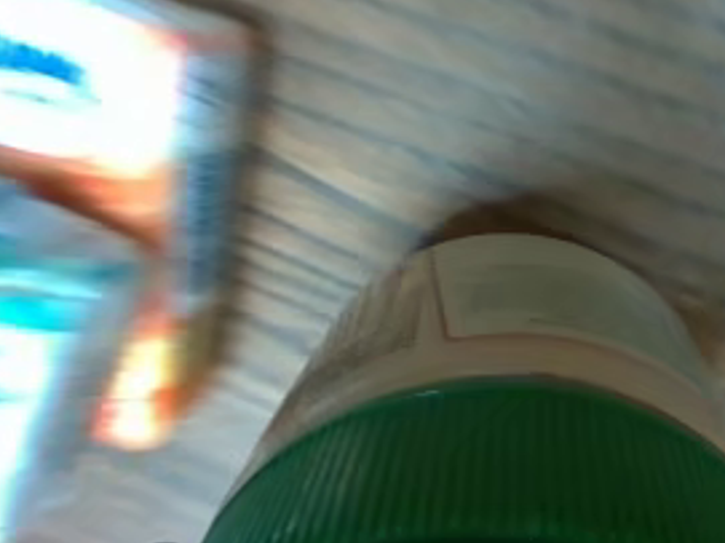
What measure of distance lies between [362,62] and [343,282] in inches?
1.60

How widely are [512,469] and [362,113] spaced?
9.9cm

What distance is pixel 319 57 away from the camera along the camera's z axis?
0.16 meters

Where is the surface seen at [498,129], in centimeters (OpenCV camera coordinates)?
(2.4, -2.5, 15.0)

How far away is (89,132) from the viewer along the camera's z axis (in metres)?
0.14

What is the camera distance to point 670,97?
0.459 feet

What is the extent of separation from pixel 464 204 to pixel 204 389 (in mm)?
64

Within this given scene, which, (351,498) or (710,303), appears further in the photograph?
(710,303)

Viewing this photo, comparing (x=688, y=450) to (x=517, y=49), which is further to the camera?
(x=517, y=49)

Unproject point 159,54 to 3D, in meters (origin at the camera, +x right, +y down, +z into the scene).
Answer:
(-0.030, -0.033, 0.138)

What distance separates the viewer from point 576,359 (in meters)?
0.09

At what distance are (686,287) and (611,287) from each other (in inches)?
1.01

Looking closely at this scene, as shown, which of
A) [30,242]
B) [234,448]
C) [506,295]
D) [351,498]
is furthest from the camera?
[234,448]

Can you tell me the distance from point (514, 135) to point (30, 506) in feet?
0.32

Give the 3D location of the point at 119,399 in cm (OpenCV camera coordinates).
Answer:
(-4.0, 2.2, 15.6)

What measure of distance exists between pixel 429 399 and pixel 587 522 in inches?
0.87

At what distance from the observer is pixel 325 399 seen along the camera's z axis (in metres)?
0.09

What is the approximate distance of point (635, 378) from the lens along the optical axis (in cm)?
9.0

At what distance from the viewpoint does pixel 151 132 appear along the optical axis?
0.466 feet

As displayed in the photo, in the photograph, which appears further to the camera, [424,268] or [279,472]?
[424,268]

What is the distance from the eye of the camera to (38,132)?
147 millimetres

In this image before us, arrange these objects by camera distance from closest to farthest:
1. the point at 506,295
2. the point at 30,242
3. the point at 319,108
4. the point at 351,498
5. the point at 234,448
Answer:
1. the point at 351,498
2. the point at 506,295
3. the point at 30,242
4. the point at 319,108
5. the point at 234,448

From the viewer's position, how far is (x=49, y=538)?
0.677 feet
